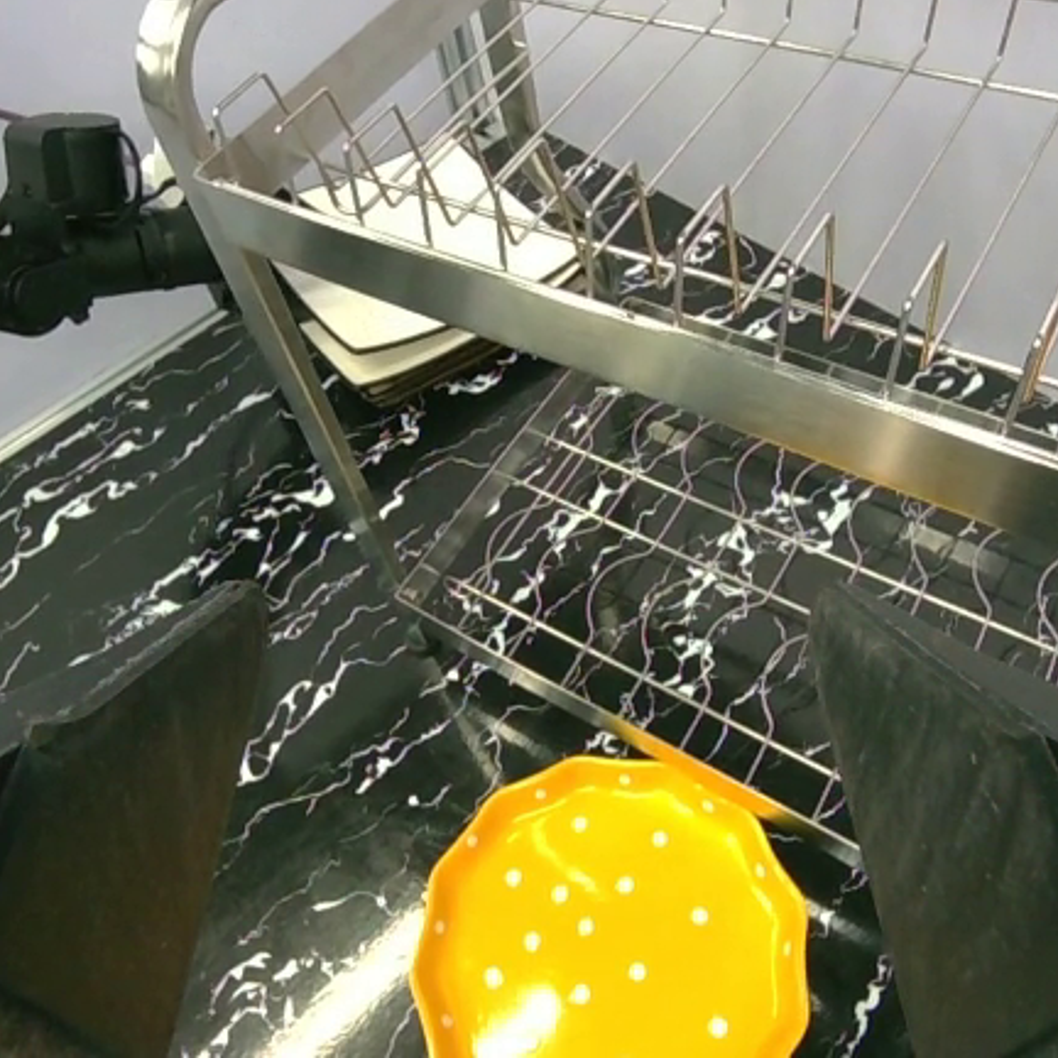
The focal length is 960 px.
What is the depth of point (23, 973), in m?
0.082
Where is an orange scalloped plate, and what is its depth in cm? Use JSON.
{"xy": [615, 912], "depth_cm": 49.2}
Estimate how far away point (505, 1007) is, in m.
0.473
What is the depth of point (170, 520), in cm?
73.0
